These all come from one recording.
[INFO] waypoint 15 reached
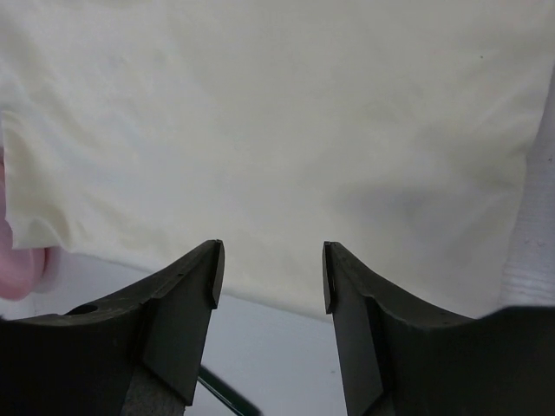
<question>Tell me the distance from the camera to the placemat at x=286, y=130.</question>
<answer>23.0cm</answer>
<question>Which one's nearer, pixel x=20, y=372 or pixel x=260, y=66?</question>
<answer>pixel x=20, y=372</answer>
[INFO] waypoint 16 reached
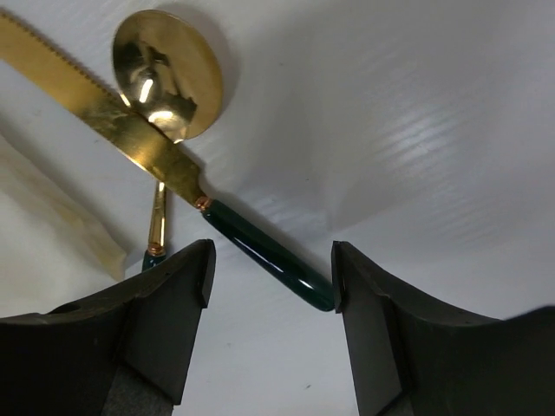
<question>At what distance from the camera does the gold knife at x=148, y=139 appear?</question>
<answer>13.6cm</answer>
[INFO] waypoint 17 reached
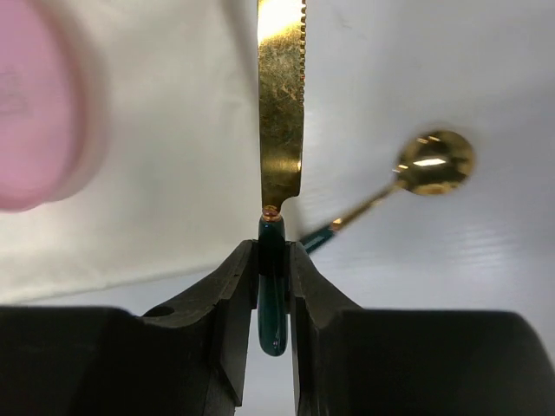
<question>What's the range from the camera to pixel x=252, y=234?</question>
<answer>26.7cm</answer>
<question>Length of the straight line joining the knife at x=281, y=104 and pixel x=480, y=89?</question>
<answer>14.8cm</answer>
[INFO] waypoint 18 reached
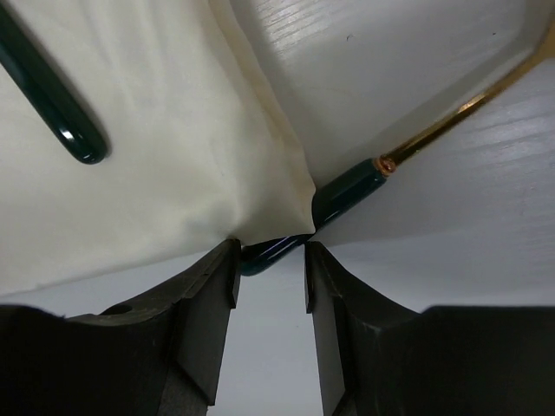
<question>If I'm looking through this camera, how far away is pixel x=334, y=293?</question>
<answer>8.8cm</answer>
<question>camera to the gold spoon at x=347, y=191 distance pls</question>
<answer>12.3cm</answer>
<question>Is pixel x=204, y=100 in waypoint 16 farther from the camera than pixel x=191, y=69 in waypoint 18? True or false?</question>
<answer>true</answer>
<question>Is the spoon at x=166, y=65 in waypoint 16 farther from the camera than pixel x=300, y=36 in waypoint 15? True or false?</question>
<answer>false</answer>
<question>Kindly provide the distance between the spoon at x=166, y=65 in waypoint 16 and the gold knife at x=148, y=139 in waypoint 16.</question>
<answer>3.1cm</answer>
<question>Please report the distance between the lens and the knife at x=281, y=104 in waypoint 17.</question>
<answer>11.7cm</answer>
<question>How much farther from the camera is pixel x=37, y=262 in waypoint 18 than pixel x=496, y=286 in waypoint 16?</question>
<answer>3.0cm</answer>
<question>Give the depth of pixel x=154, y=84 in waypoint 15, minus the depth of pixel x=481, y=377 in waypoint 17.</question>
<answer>23.6cm</answer>
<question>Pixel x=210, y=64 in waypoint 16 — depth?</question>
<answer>11.8cm</answer>
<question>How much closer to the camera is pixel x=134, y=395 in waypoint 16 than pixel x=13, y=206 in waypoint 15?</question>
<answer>29.6cm</answer>
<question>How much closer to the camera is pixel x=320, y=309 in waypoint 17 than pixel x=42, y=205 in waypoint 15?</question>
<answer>29.7cm</answer>
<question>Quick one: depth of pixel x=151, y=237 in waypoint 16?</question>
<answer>15.8cm</answer>
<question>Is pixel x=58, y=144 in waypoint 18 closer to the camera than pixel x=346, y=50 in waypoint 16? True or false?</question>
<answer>false</answer>
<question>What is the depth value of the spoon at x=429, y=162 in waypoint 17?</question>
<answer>21.7cm</answer>
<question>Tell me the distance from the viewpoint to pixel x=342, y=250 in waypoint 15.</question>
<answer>13.1cm</answer>
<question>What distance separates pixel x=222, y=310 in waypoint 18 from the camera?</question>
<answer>12.0cm</answer>
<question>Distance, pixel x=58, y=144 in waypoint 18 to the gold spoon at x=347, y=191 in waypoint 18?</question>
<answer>12.9cm</answer>
